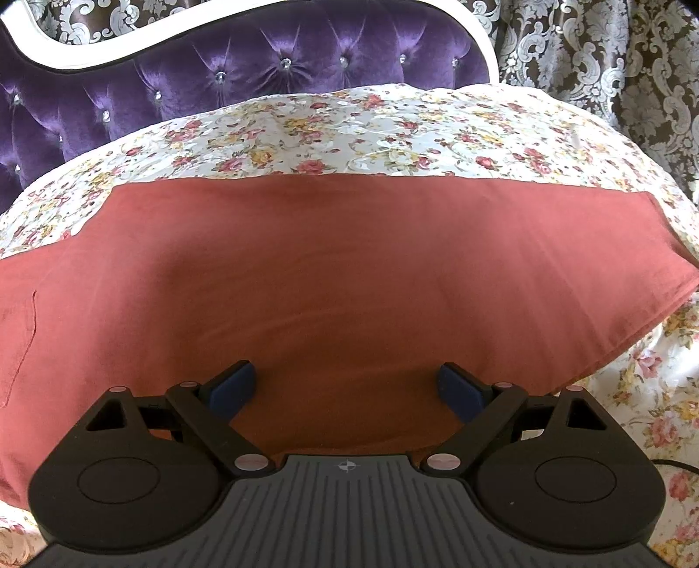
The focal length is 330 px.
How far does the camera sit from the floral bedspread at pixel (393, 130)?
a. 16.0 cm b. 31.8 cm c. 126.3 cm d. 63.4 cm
b
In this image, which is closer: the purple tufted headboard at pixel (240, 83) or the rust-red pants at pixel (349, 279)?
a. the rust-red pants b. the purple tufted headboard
a
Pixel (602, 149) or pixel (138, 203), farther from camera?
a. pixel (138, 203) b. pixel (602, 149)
b
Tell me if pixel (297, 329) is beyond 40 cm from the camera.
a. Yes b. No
b
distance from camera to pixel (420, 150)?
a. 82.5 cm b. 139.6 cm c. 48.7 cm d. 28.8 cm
d
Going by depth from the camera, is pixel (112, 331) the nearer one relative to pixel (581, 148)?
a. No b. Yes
b
